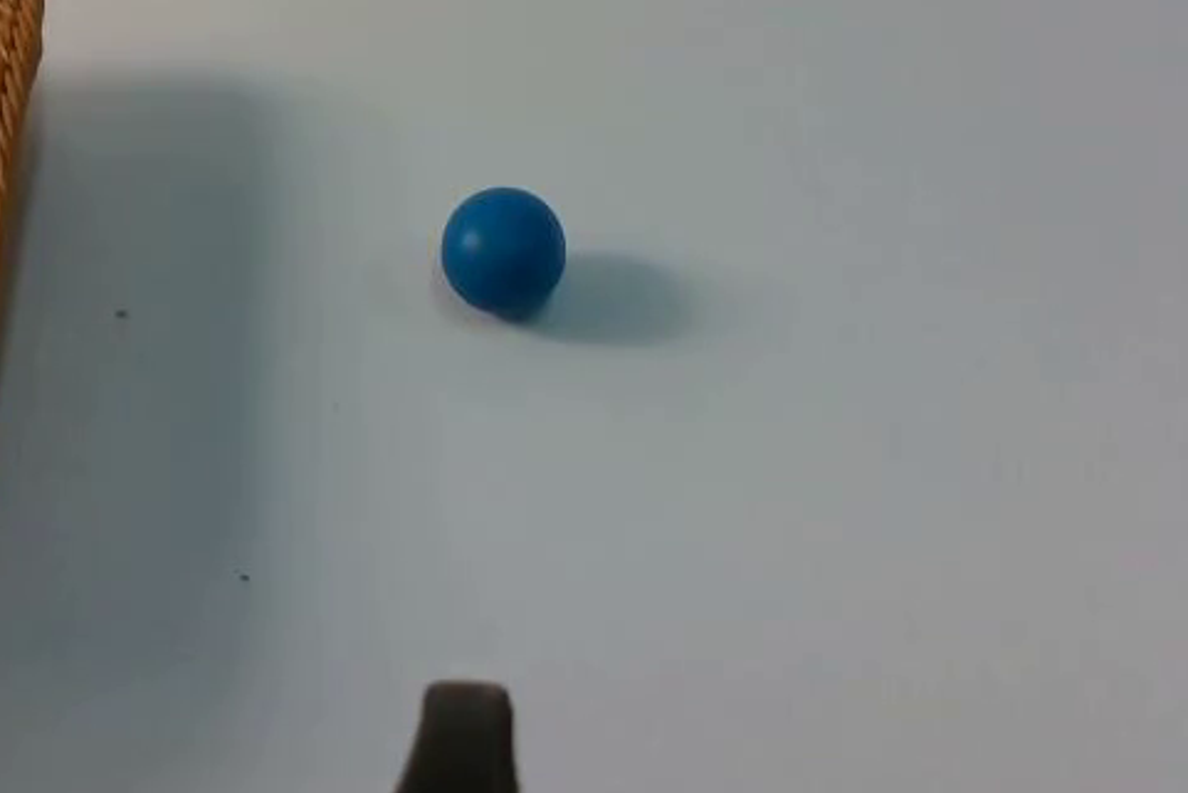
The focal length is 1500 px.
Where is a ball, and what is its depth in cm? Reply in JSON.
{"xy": [502, 243], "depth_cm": 49.6}
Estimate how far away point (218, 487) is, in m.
0.480
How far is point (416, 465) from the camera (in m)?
0.485
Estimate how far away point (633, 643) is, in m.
0.441
